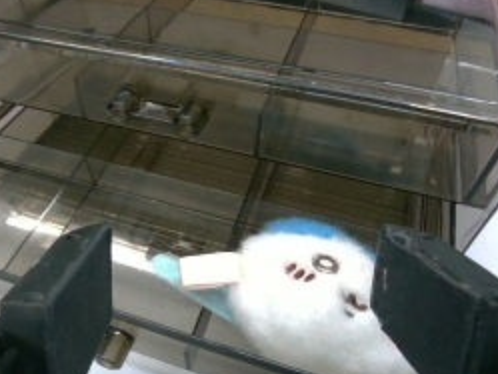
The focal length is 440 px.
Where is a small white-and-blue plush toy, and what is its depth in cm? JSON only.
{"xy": [297, 301], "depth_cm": 11.9}
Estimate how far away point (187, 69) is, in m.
0.142
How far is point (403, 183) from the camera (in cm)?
14.7
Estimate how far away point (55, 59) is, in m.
0.157
